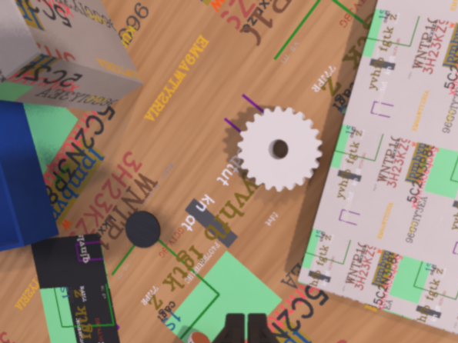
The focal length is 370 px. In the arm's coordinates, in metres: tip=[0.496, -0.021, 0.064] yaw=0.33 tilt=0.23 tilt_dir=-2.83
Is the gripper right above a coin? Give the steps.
Coin: pixel (142, 229)
Spot straight below the gripper: (280, 257)
Error right in the image ≈ -0.085 m
Error up in the image ≈ 0.012 m
Image right, in the arm's axes = (cos(yaw), sin(yaw)) = (cos(0.33), sin(0.33)) = (0.946, 0.324)
Image up, in the arm's axes = (-sin(yaw), cos(yaw)) = (-0.324, 0.946)
Move = error right * image right + error up * image up = -0.085 * (0.946, 0.324) + 0.012 * (-0.324, 0.946) = (-0.084, -0.016) m
Goal = tip + move = (0.496, -0.021) + (-0.084, -0.016) = (0.412, -0.037) m
Distance to move = sqrt((-0.084)^2 + (-0.016)^2) = 0.086 m
Lined up (within 0.02 m)? 0.086 >= 0.02, so no
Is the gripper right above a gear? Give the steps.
Gear: pixel (265, 156)
Spot straight below the gripper: (280, 257)
Error right in the image ≈ -0.006 m
Error up in the image ≈ 0.058 m
Image right, in the arm's axes = (cos(yaw), sin(yaw)) = (cos(0.33), sin(0.33)) = (0.946, 0.324)
Image up, in the arm's axes = (-sin(yaw), cos(yaw)) = (-0.324, 0.946)
Move = error right * image right + error up * image up = -0.006 * (0.946, 0.324) + 0.058 * (-0.324, 0.946) = (-0.024, 0.053) m
Goal = tip + move = (0.496, -0.021) + (-0.024, 0.053) = (0.472, 0.032) m
Distance to move = sqrt((-0.024)^2 + 0.053^2) = 0.058 m
Lined up (within 0.02 m)? 0.058 >= 0.02, so no
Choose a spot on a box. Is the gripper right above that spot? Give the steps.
Box: pixel (62, 54)
Spot straight below the gripper: (280, 257)
Error right in the image ≈ -0.082 m
Error up in the image ≈ 0.102 m
Image right, in the arm's axes = (cos(yaw), sin(yaw)) = (cos(0.33), sin(0.33)) = (0.946, 0.324)
Image up, in the arm's axes = (-sin(yaw), cos(yaw)) = (-0.324, 0.946)
Move = error right * image right + error up * image up = -0.082 * (0.946, 0.324) + 0.102 * (-0.324, 0.946) = (-0.111, 0.070) m
Goal = tip + move = (0.496, -0.021) + (-0.111, 0.070) = (0.385, 0.049) m
Distance to move = sqrt((-0.111)^2 + 0.070^2) = 0.131 m
Lined up (within 0.02 m)? 0.131 >= 0.02, so no
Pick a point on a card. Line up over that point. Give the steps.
Card: pixel (77, 298)
Spot straight below the gripper: (280, 257)
Error right in the image ≈ -0.136 m
Error up in the image ≈ -0.038 m
Image right, in the arm's axes = (cos(yaw), sin(yaw)) = (cos(0.33), sin(0.33)) = (0.946, 0.324)
Image up, in the arm's axes = (-sin(yaw), cos(yaw)) = (-0.324, 0.946)
Move = error right * image right + error up * image up = -0.136 * (0.946, 0.324) + (-0.038) * (-0.324, 0.946) = (-0.116, -0.080) m
Goal = tip + move = (0.496, -0.021) + (-0.116, -0.080) = (0.380, -0.101) m
Distance to move = sqrt((-0.116)^2 + (-0.080)^2) = 0.141 m
Lined up already (within 0.02 m)? 0.141 >= 0.02, so no
